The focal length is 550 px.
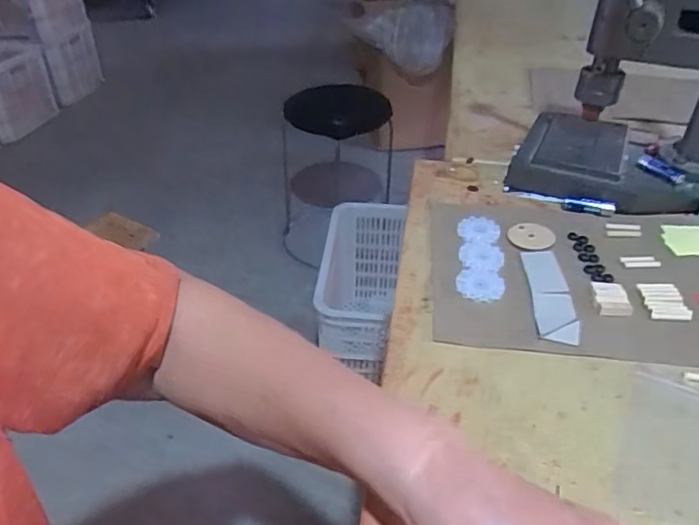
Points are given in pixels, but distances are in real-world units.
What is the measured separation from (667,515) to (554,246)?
25.4 centimetres

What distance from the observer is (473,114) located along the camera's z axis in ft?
2.522

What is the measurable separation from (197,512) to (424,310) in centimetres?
85.8

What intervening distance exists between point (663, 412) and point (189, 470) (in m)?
1.018

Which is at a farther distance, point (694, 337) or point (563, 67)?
point (563, 67)

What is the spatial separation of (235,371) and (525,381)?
0.203 meters

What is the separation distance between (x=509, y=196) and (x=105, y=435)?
1005 mm

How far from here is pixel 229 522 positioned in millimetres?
1066

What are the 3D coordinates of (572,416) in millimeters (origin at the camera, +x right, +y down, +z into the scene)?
(148, 102, 368)

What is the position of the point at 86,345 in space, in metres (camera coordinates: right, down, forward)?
(-0.143, 0.045, 0.297)

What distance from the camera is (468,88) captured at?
2.749 ft

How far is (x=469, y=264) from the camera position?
48.8 cm

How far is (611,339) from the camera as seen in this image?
0.422m

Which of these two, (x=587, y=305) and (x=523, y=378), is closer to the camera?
(x=523, y=378)

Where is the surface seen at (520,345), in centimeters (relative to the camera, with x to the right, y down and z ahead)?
(12.8, 6.2, 41.5)

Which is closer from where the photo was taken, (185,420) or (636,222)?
(636,222)

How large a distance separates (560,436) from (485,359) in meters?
0.074

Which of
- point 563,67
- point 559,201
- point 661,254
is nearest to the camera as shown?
point 661,254

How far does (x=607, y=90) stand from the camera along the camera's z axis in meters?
0.585

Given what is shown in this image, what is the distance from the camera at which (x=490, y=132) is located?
28.84 inches

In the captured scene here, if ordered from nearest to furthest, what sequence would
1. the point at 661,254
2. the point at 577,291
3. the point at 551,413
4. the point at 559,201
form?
the point at 551,413 < the point at 577,291 < the point at 661,254 < the point at 559,201

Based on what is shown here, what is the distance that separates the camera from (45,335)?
0.274m

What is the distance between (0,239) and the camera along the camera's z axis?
246 mm
